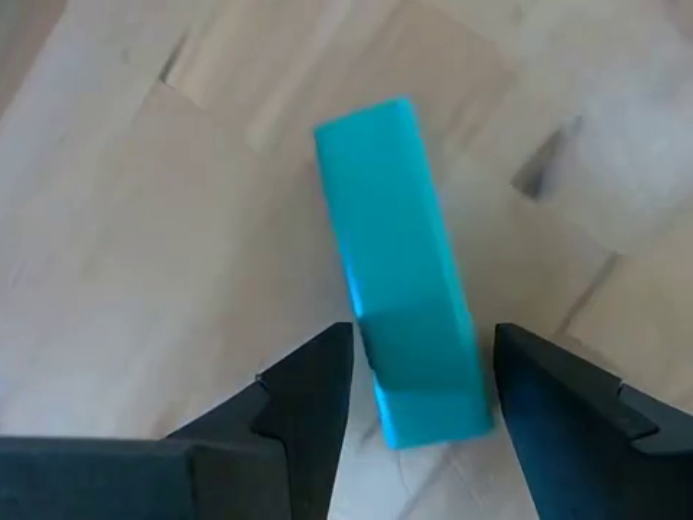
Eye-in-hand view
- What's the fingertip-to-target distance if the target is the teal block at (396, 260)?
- 2.4 centimeters
